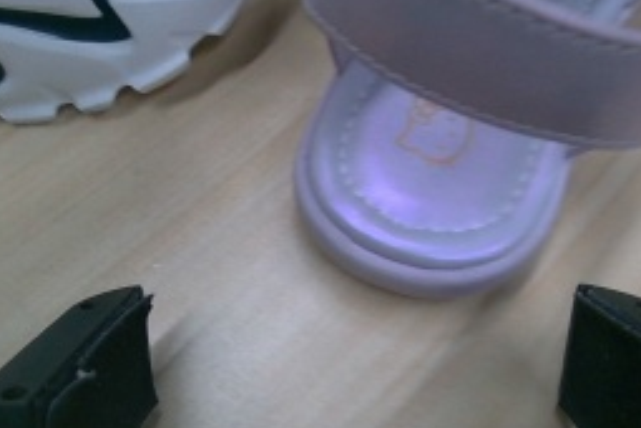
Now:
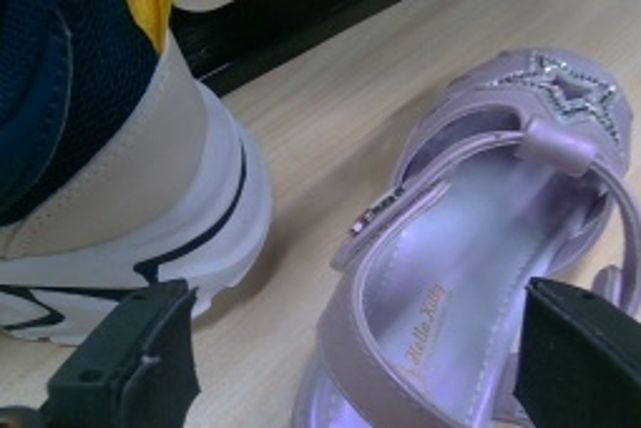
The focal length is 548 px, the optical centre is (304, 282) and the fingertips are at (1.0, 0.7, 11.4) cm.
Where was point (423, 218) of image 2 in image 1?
out of view
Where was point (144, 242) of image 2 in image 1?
out of view
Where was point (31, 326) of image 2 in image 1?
out of view
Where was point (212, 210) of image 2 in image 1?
out of view
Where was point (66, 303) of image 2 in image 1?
[0, 42]
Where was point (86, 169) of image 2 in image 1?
out of view
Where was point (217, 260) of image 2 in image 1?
out of view
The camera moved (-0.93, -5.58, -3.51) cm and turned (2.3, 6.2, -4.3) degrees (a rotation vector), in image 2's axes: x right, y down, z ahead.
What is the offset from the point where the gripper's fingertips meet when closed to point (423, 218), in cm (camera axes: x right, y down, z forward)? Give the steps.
Match in image 1: out of view, so can't triangulate
Depth ≈ 15.9 cm
Right of the camera = (x - centre x) · depth / focal length = (423 - 304) · 15.9 / 548 = 3.5 cm
Down from the camera = (y - centre y) · depth / focal length = (218 - 282) · 15.9 / 548 = -1.9 cm
From the fingertips = (right, down, depth) - fingertips = (3.5, -1.9, 15.9) - (1.0, 0.7, 11.4) = (2.5, -2.6, 4.5) cm
Between the fingers? no
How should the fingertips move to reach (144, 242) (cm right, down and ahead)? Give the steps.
Match in image 1: out of view, so can't triangulate
Depth ≈ 13.5 cm
Right of the camera = (x - centre x) · depth / focal length = (144 - 304) · 13.5 / 548 = -3.9 cm
Down from the camera = (y - centre y) · depth / focal length = (242 - 282) · 13.5 / 548 = -1.0 cm
From the fingertips = (right, down, depth) - fingertips = (-3.9, -1.0, 13.5) - (1.0, 0.7, 11.4) = (-4.9, -1.7, 2.1) cm
Between the fingers? no
